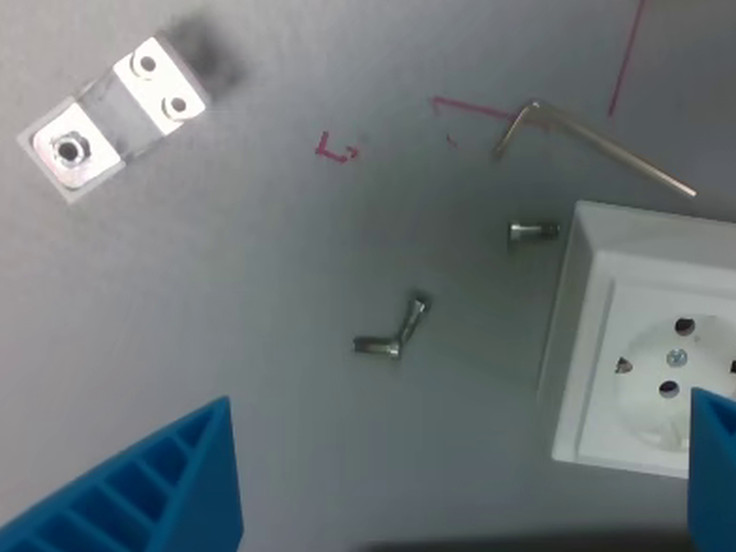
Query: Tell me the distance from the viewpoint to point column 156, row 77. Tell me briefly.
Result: Estimated at 281 millimetres.
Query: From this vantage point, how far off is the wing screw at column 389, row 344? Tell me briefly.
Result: 326 millimetres, roughly.
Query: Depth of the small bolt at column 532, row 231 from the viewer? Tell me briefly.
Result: 312 millimetres, roughly.
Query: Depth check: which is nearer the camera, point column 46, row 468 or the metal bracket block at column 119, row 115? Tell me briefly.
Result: The metal bracket block at column 119, row 115 is nearer the lens.
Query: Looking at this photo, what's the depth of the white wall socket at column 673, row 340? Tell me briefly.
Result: Around 289 millimetres.
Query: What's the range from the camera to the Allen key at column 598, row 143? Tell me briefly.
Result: The camera is 304 millimetres from the Allen key at column 598, row 143.
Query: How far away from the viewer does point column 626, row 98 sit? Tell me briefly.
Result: Maybe 300 millimetres.
